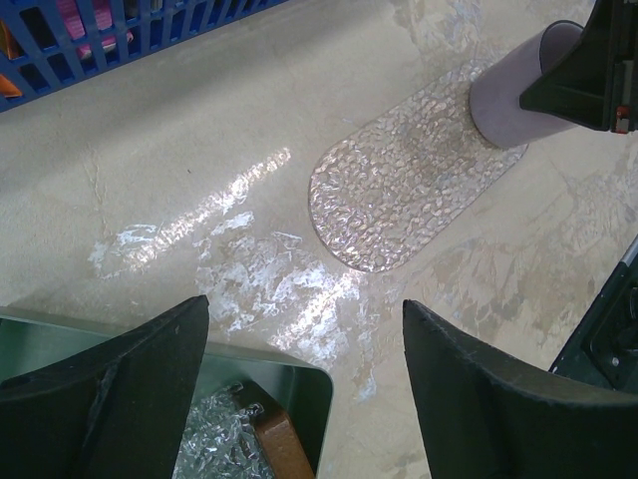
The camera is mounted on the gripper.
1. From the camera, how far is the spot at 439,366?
The spot at 439,366 sits about 4.0 inches away.
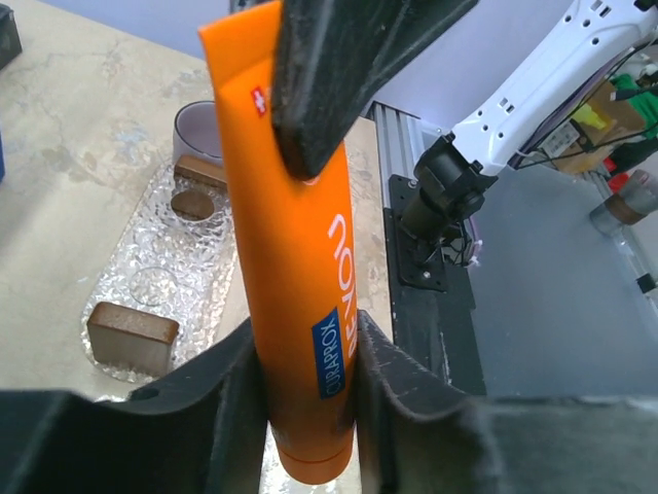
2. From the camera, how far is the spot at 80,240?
The spot at 80,240 sits about 15.3 inches away.
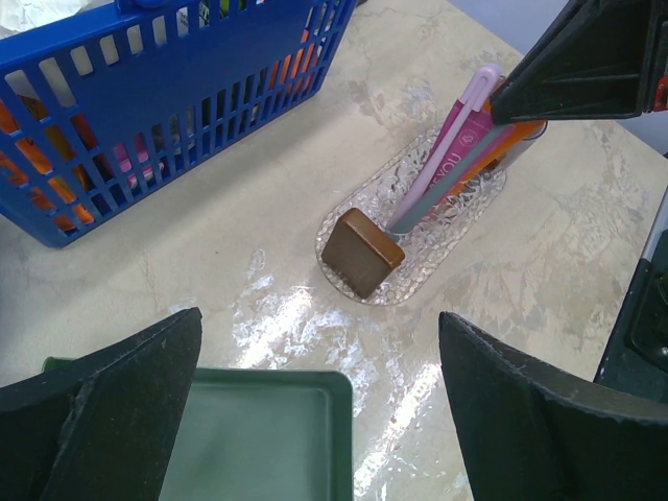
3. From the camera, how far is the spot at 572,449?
The spot at 572,449 sits about 2.6 inches away.
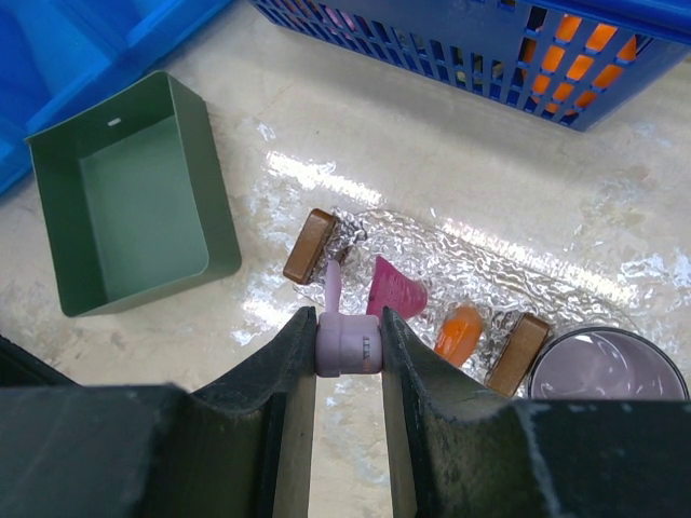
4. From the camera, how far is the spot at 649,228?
The spot at 649,228 sits about 13.2 inches away.
